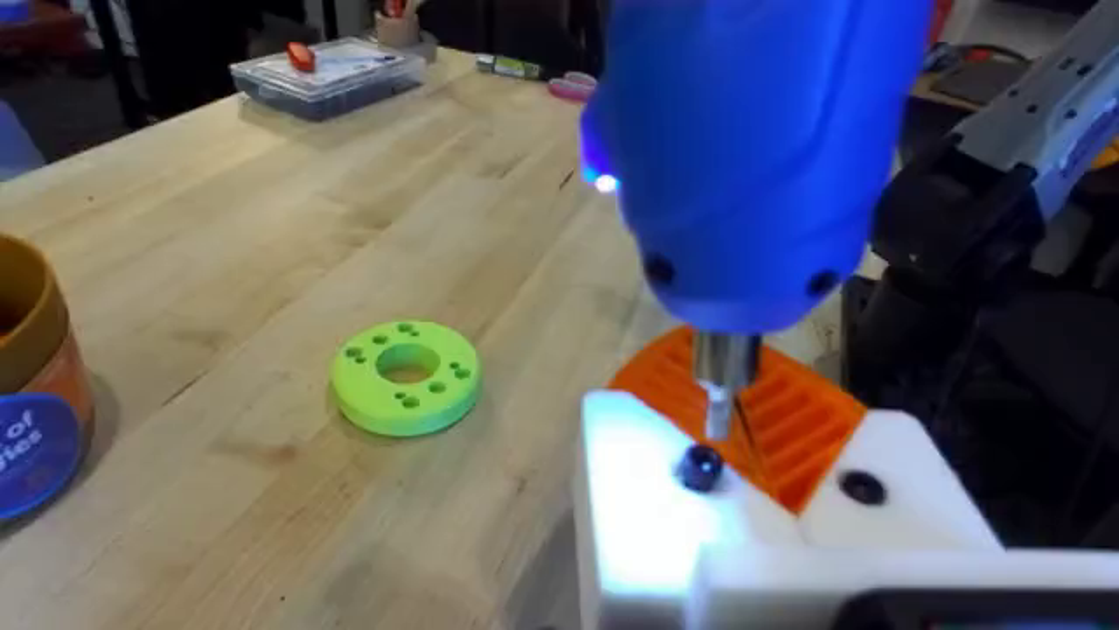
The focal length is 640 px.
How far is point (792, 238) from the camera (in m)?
0.10
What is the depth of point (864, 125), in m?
0.09
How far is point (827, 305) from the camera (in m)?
0.52
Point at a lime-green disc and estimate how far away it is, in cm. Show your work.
Position in the image: (406, 370)
Edge pixels: (331, 378), (479, 378)
Apparent span = 479 - 331 = 148 px
Real span ≈ 8.6 cm
Distance = focal length × real span / apparent span = 640 × 8.6 / 148 = 37.2 cm
